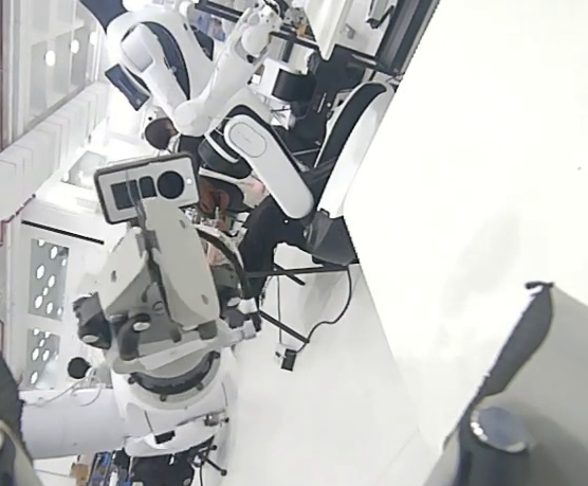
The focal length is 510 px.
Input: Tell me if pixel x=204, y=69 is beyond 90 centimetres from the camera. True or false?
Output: true
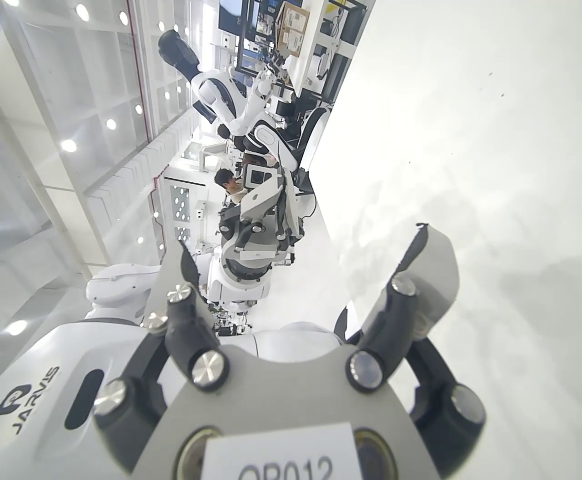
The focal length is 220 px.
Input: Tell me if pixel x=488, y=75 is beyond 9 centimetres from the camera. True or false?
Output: true
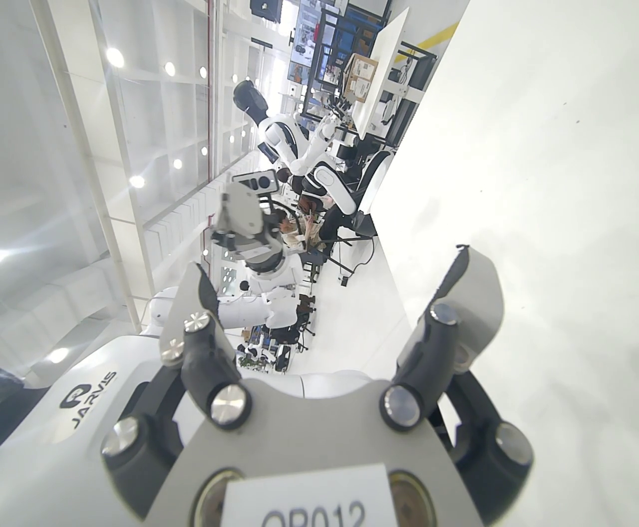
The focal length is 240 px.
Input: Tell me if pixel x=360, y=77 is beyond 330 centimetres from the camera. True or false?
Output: false
